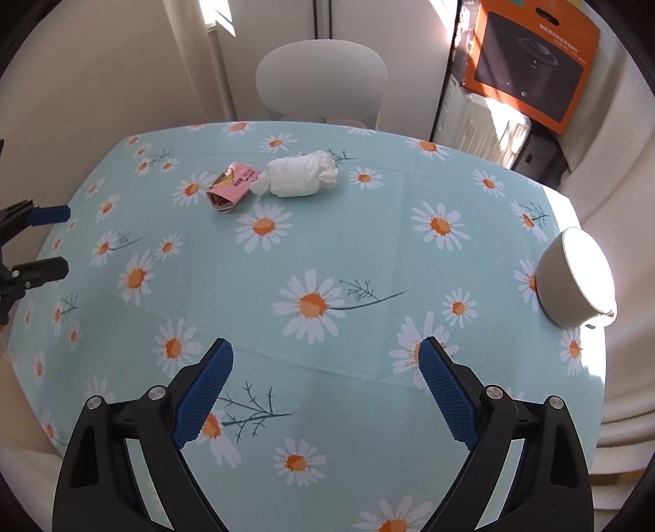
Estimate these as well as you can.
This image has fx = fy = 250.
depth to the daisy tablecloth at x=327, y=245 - 23.5 centimetres
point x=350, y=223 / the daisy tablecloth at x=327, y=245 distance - 3.5 centimetres
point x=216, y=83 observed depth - 88.4 centimetres
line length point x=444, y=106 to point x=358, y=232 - 95.8 centimetres
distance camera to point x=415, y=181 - 27.5 centimetres
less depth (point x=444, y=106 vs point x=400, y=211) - point x=400, y=211
